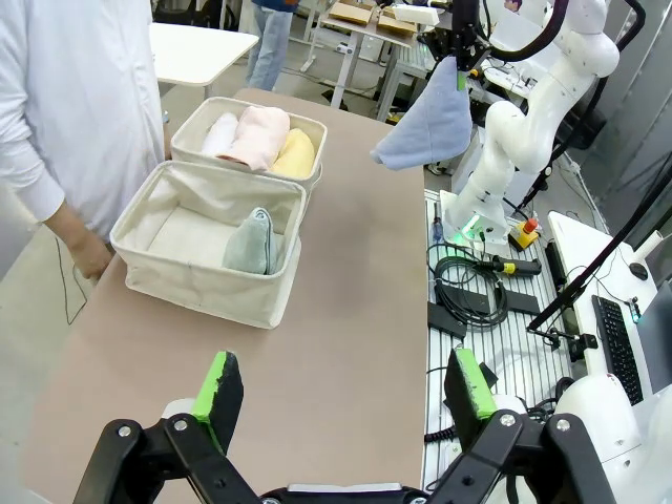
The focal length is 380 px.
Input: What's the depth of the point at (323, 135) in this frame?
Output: 0.783 m
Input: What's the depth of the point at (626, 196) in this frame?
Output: 2.730 m
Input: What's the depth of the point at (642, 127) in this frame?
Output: 2.476 m
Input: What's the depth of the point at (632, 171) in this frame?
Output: 2.644 m
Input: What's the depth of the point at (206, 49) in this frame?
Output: 1.284 m
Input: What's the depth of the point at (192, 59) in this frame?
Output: 1.205 m
